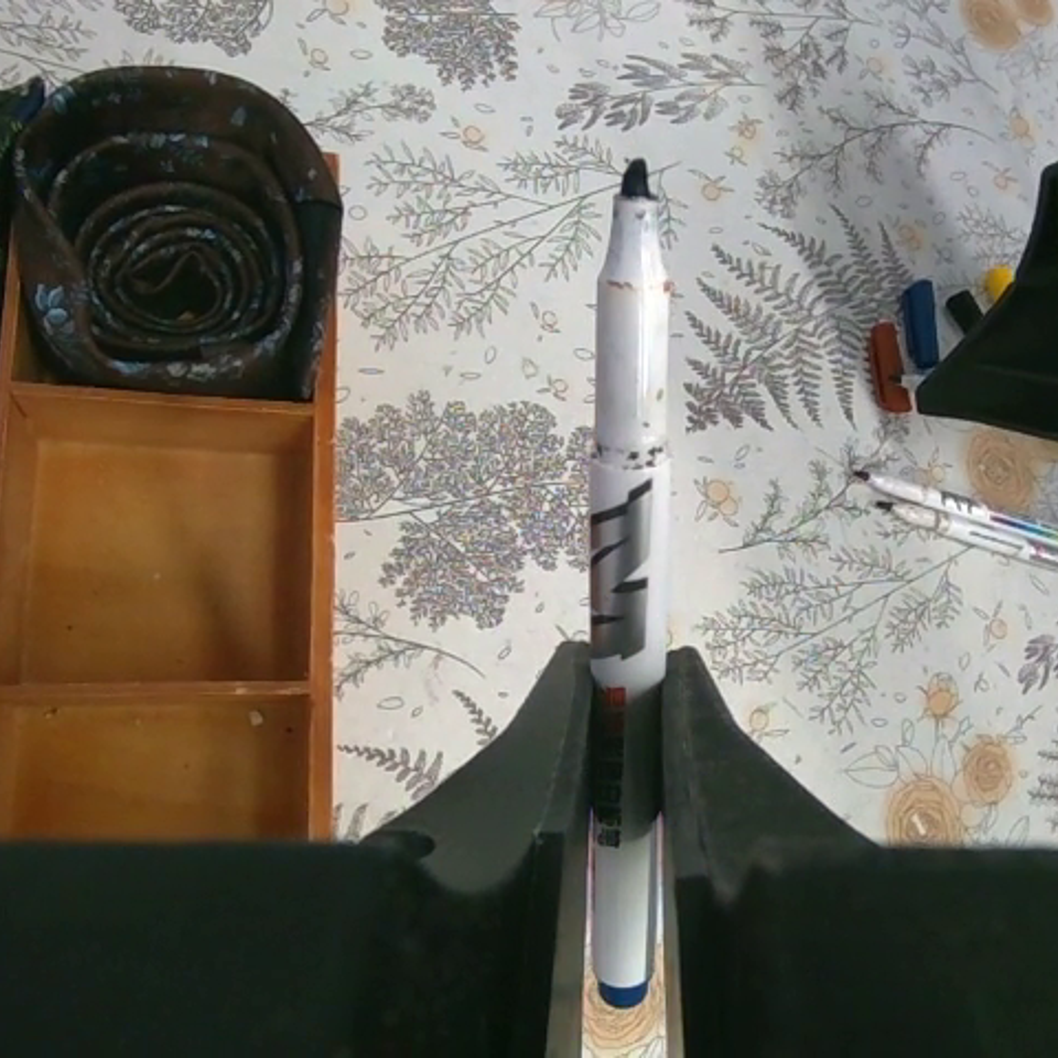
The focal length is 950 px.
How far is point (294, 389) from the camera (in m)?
0.283
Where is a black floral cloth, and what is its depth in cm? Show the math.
Location: (177, 221)
Opposite edges: (164, 391), (185, 70)
Size in the image = √((185 − 164)² + (391 − 70)²) = 322 px
True size ≈ 9.4 cm
Depth = focal length × true size / size in the image = 950 × 9.4 / 322 = 27.7 cm
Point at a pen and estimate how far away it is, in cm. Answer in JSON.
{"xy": [631, 285], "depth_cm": 10.0}
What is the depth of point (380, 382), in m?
0.347
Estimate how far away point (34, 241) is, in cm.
25.4
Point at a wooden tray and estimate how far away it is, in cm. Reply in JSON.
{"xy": [34, 545], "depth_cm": 29.0}
